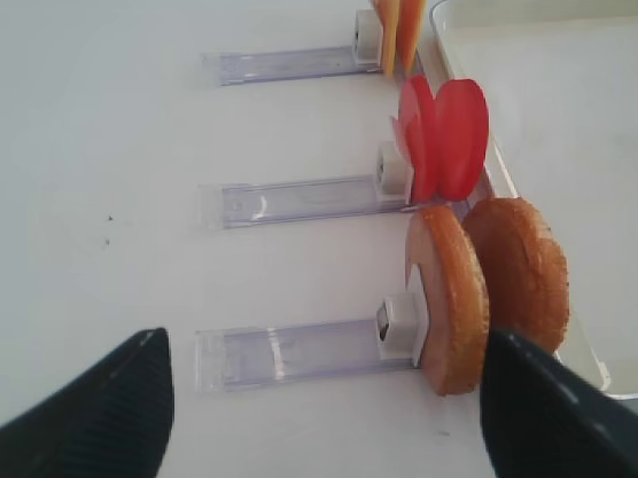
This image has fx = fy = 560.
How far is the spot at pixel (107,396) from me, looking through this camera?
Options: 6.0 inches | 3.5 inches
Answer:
3.5 inches
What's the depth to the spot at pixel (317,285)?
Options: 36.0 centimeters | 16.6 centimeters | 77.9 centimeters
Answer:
36.0 centimeters
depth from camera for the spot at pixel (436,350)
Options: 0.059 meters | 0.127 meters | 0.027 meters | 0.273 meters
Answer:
0.273 meters
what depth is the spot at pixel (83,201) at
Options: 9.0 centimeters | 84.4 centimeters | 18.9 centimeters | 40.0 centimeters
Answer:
40.0 centimeters
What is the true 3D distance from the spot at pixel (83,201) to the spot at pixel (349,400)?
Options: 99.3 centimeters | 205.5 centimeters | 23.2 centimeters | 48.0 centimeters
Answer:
23.2 centimeters
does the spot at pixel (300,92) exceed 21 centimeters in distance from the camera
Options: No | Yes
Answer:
Yes
